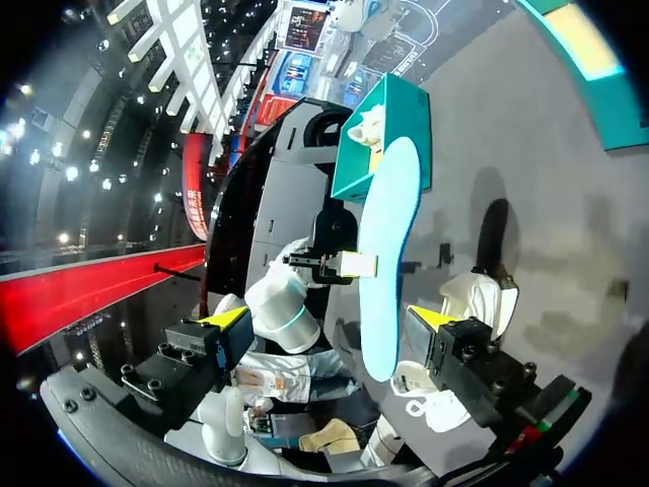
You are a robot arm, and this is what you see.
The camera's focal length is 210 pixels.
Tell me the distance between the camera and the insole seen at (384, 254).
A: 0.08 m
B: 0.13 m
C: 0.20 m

C: 0.20 m

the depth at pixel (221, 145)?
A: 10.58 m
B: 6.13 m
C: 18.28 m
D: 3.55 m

B: 6.13 m

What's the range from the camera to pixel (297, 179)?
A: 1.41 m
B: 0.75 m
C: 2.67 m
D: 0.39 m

C: 2.67 m

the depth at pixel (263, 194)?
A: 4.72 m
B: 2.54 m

B: 2.54 m

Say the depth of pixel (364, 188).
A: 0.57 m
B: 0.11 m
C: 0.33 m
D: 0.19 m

A: 0.57 m

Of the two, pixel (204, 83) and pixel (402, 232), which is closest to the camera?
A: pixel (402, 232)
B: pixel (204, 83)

A: pixel (402, 232)

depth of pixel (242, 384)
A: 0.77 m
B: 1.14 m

B: 1.14 m

